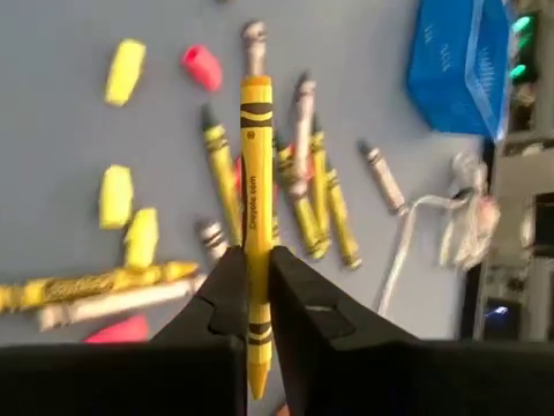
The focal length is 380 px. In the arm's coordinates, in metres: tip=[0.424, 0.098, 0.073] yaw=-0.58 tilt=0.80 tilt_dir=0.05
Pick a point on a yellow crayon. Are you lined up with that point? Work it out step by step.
Yellow crayon: pixel (252, 173)
Where the gripper would land if lowered straight down: (144, 261)
Gap right in the picture ~ -0.008 m (as if seen from straight overhead; perspective puts the point's pixel right of the landing spot)
Gap up in the picture ~ 0.027 m
Picture right, in the arm's axes = (cos(yaw), sin(yaw)) = (cos(-0.58), sin(-0.58)) = (0.836, -0.548)
Picture up, in the arm's axes = (-sin(yaw), cos(yaw)) = (0.548, 0.836)
Move = gap right * picture right + gap up * picture up = -0.008 * (0.836, -0.548) + 0.027 * (0.548, 0.836) = (0.008, 0.027) m
Target = tip + move = (0.424, 0.098) + (0.008, 0.027) = (0.432, 0.125) m
Distance to move = sqrt(0.008**2 + 0.027**2) = 0.028 m
Lined up (within 0.02 m)? 0.028 >= 0.02, so no
